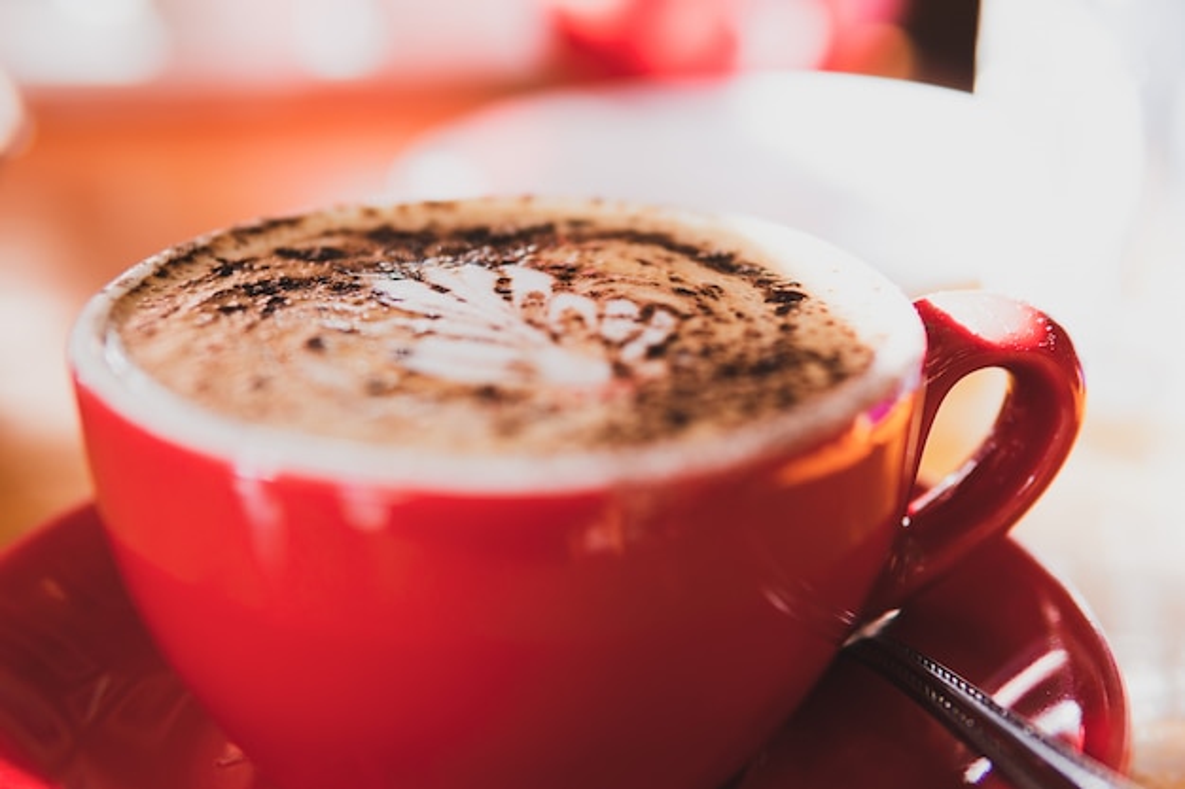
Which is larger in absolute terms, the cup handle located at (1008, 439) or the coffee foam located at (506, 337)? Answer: The coffee foam
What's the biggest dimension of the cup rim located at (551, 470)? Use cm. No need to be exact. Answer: About 9 cm
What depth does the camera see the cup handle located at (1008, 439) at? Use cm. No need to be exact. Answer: About 23 cm
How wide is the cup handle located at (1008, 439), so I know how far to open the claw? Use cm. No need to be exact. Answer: About 2 cm
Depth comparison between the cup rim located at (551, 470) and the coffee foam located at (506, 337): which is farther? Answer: The coffee foam
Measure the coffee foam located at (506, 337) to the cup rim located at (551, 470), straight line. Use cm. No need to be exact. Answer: About 4 cm
